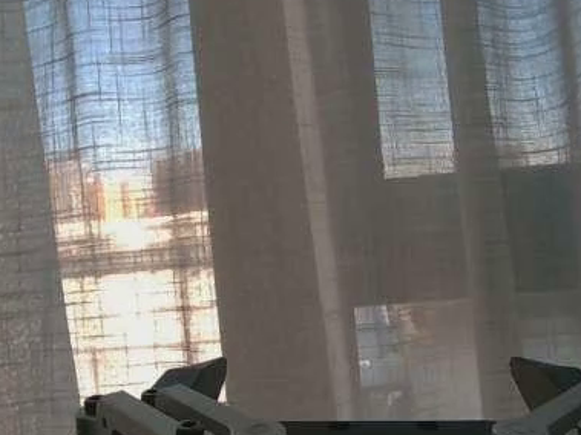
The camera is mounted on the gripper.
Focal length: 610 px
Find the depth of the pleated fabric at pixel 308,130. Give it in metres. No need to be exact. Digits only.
6.6
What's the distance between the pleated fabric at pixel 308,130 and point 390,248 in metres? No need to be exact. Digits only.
1.6
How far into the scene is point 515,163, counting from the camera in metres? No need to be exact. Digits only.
6.4
